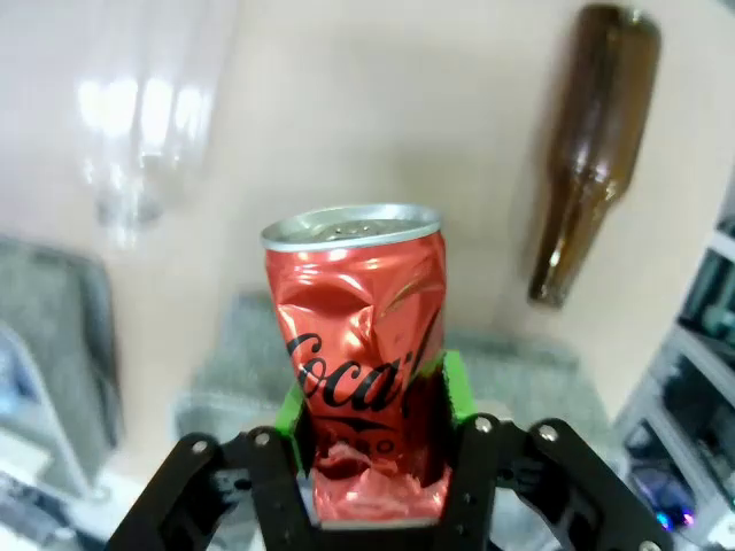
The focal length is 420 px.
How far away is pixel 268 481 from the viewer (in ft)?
0.29

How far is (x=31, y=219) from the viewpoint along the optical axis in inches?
10.82

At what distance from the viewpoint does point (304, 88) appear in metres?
0.21

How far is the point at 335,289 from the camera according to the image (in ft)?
0.36

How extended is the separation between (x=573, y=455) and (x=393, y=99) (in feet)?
0.65

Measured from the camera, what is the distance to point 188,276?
27.8 cm

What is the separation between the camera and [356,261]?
0.344ft

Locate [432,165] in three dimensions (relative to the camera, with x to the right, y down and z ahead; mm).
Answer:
(40, -69, 228)

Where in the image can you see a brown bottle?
(592, 161)

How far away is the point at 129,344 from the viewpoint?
1.039 ft

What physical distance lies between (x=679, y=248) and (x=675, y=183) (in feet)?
0.15

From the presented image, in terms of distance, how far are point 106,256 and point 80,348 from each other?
81 mm

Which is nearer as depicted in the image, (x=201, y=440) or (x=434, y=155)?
(x=201, y=440)

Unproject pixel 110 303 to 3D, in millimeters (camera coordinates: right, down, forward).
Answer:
(-204, 13, 301)

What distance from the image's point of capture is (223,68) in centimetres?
20.8

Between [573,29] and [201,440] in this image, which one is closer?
[201,440]

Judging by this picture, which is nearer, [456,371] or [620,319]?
[456,371]

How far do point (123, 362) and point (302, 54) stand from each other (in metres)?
0.29
